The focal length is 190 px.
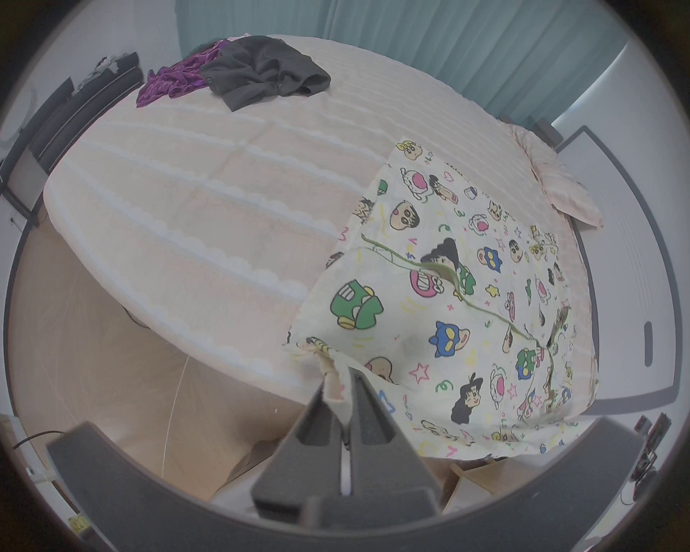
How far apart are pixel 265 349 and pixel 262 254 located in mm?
89

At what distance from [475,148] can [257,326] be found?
63.7 cm

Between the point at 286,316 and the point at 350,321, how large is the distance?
0.058 metres

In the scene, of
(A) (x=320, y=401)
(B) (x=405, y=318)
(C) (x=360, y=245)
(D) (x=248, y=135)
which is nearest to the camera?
(A) (x=320, y=401)

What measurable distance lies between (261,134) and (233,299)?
243mm

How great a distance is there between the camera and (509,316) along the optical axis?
8.25 inches

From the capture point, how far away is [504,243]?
27.1 cm

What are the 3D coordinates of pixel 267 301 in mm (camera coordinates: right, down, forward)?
(-69, 23, 160)

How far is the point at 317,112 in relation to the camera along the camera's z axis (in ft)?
0.873

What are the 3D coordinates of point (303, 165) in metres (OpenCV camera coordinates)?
(-0.054, -0.144, 0.219)

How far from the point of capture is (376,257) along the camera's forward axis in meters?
0.188

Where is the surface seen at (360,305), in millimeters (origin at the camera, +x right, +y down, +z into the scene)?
(15, 27, 170)

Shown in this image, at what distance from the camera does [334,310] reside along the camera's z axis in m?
0.166

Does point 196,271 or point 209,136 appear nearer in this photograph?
point 196,271

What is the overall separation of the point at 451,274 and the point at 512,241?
0.234 meters

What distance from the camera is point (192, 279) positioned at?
14.8 centimetres

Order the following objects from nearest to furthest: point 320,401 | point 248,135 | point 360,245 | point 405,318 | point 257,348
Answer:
point 320,401 → point 257,348 → point 405,318 → point 360,245 → point 248,135

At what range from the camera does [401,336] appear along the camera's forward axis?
17.1cm

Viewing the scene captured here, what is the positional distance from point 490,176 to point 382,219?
37.8 cm

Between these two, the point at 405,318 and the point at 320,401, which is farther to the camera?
the point at 405,318

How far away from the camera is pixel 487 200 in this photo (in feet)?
0.959

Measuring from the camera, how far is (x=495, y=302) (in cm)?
21.3
